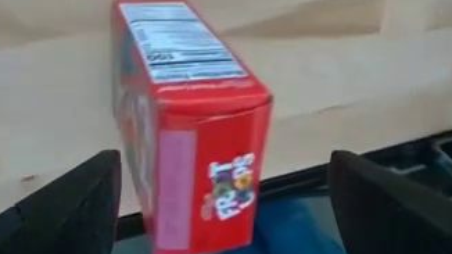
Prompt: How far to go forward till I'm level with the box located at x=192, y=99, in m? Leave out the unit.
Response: 0.045

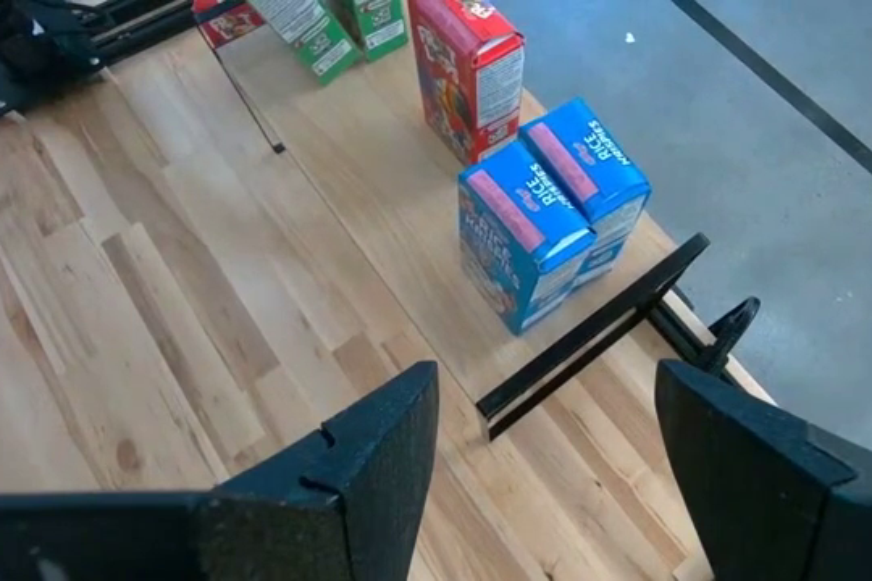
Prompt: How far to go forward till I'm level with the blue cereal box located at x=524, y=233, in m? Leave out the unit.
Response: 0.162

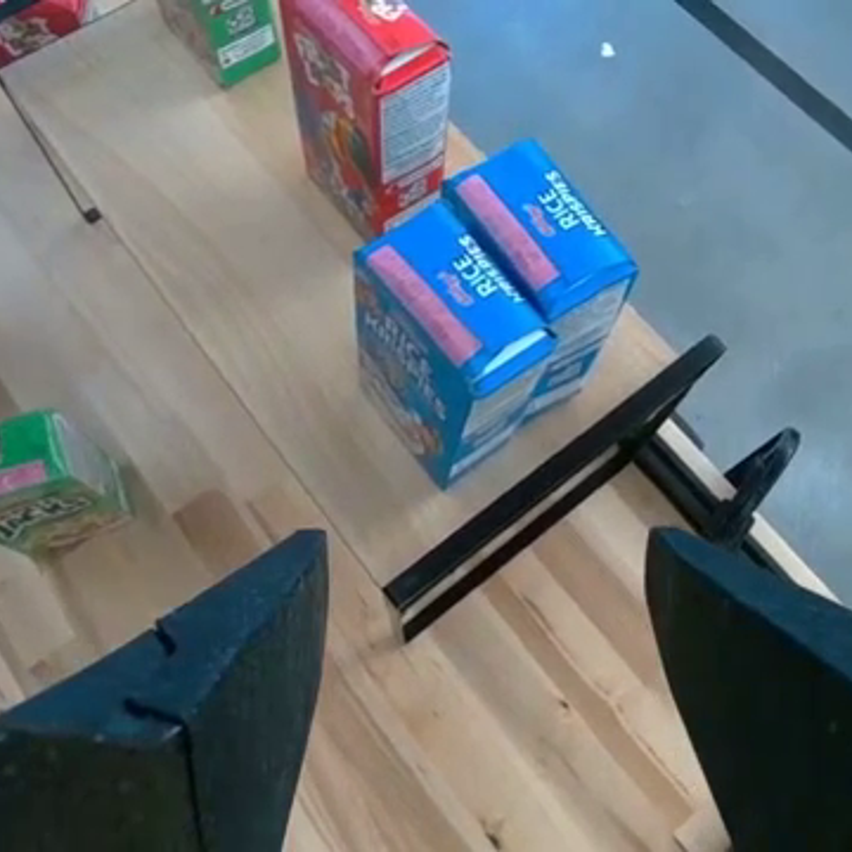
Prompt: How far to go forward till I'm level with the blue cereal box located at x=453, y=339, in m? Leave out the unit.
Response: 0.161

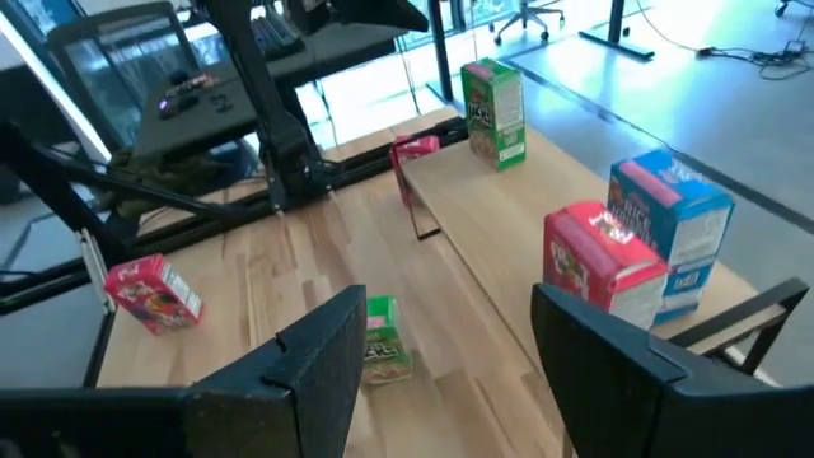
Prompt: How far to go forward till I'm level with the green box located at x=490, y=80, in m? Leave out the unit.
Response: 0.396

